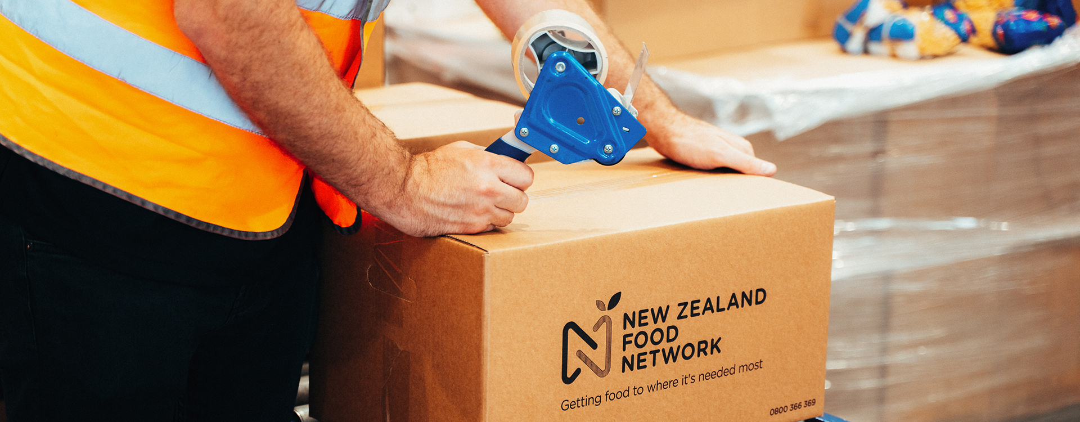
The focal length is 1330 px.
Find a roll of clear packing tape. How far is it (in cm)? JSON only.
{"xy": [555, 40], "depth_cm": 145.9}
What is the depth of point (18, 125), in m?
1.375
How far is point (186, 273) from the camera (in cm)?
145.5
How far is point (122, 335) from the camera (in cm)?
143.9
